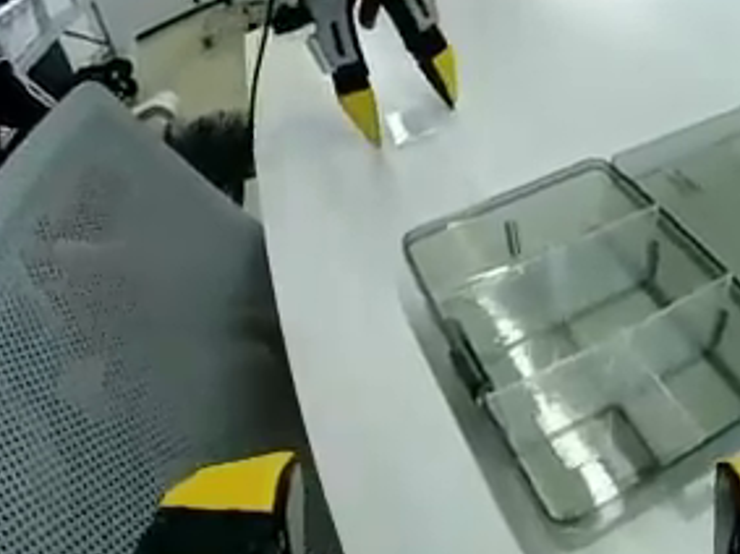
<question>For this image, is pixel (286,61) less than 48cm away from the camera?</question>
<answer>no</answer>
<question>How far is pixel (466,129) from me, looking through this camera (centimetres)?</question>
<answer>41.1cm</answer>
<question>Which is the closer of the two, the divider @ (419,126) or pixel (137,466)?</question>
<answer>pixel (137,466)</answer>
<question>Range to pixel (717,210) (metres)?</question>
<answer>0.248m</answer>
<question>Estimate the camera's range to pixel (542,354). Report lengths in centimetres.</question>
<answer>25.4cm</answer>
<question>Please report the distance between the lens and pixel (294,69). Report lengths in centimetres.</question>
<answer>60.3cm</answer>
